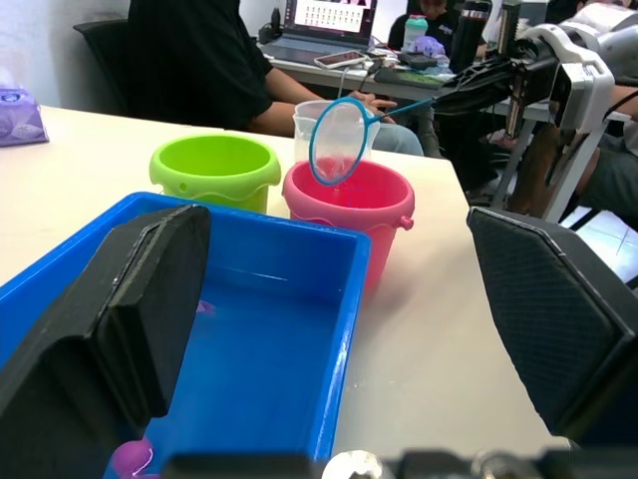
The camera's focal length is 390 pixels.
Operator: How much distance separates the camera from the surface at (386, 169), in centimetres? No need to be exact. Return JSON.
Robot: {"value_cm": 35}
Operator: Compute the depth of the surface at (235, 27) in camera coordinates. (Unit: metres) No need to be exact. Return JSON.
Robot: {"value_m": 0.92}
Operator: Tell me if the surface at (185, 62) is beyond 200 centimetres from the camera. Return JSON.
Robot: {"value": false}
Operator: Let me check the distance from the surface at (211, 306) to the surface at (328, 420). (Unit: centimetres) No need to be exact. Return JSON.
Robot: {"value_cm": 17}
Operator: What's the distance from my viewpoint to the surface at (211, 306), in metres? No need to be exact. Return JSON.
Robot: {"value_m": 0.30}
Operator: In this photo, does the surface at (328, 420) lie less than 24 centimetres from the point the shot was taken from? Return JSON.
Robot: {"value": true}
